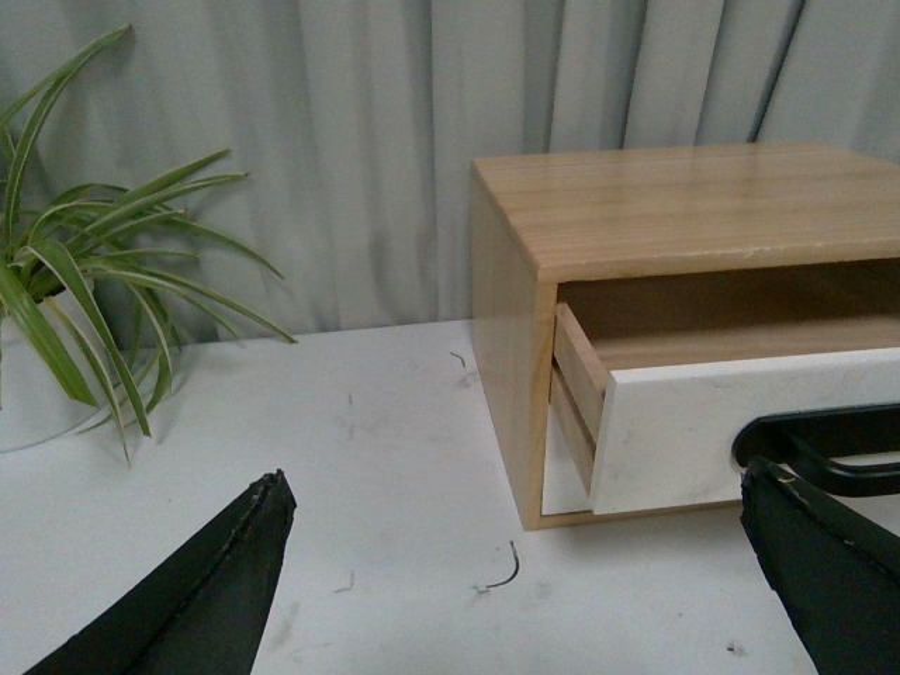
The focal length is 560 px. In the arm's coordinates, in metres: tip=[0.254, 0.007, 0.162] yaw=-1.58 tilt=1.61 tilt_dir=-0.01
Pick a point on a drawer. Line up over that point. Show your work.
Drawer: at (675, 429)
Where the gripper would land: below the picture
Gap right in the picture: about 0.090 m
Gap up in the picture: about 0.117 m
Picture right, in the arm's axes = (cos(yaw), sin(yaw)) = (cos(-1.58), sin(-1.58)) = (-0.009, -1.000)
Picture up, in the arm's axes = (-sin(yaw), cos(yaw)) = (1.000, -0.009)
Move = gap right * picture right + gap up * picture up = 0.090 * (-0.009, -1.000) + 0.117 * (1.000, -0.009) = (0.116, -0.091) m
Goal = tip + move = (0.254, 0.007) + (0.116, -0.091) = (0.370, -0.084) m
Length of the move = sqrt(0.116^2 + (-0.091)^2) = 0.147 m
Lined up already (within 0.02 m)? 0.147 >= 0.02, so no
